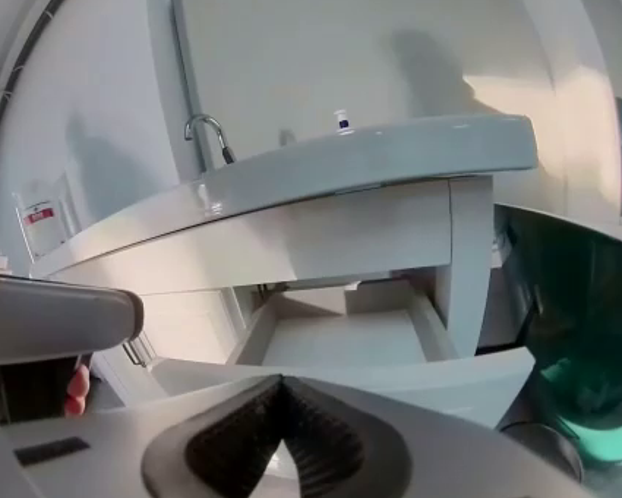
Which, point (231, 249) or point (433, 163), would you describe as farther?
point (231, 249)

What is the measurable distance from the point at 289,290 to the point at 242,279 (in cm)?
12.2

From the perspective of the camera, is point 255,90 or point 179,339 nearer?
point 179,339

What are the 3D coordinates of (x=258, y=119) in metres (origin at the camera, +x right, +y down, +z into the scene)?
(-0.190, -0.494, 0.772)

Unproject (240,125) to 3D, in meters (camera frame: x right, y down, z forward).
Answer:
(-0.263, -0.486, 0.787)

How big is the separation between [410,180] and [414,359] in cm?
22.3

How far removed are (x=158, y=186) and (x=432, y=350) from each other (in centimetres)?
99.8

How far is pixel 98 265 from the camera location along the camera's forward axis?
0.327m

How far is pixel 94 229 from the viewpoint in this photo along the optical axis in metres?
0.254

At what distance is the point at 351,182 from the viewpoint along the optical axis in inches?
7.24

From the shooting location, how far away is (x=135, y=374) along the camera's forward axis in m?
0.420

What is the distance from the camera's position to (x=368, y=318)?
0.353 metres

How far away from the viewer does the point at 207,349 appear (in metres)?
0.332

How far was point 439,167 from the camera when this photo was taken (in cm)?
16.6

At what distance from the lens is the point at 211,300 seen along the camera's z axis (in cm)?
29.8

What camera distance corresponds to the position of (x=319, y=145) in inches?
7.09

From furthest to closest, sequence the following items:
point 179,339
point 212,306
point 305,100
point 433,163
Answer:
point 305,100
point 179,339
point 212,306
point 433,163

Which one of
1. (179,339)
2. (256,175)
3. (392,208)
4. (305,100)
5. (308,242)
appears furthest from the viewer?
(305,100)

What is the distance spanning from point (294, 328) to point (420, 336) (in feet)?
0.642

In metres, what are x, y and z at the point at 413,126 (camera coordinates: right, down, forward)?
(0.083, -0.099, 0.163)

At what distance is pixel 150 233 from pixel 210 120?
47.8cm

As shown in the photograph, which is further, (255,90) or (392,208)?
(255,90)

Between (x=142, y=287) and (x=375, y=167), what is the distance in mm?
391
